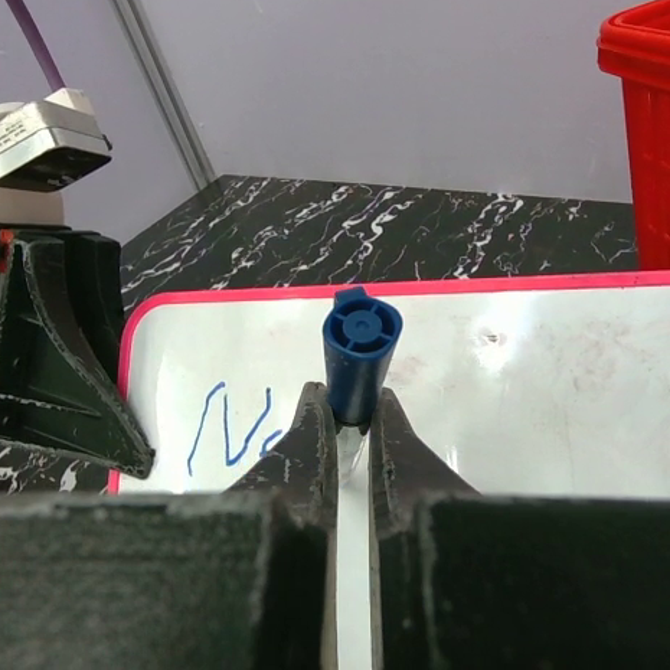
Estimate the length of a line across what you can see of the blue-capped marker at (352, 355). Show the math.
Actual size ≈ 1.1 cm
Edges: (325, 346), (386, 367)
Size in the image = √((386 - 325)² + (367 - 346)²) = 65 px
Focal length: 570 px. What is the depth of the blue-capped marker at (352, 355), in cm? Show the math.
Distance from the camera = focal length × actual size / size in the image = 570 × 1.1 / 65 = 9.6 cm
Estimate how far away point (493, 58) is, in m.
0.585
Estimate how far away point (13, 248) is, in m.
0.247
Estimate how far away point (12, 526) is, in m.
0.033
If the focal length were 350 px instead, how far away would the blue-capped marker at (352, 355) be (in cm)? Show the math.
Distance from the camera = focal length × actual size / size in the image = 350 × 1.1 / 65 = 5.9 cm
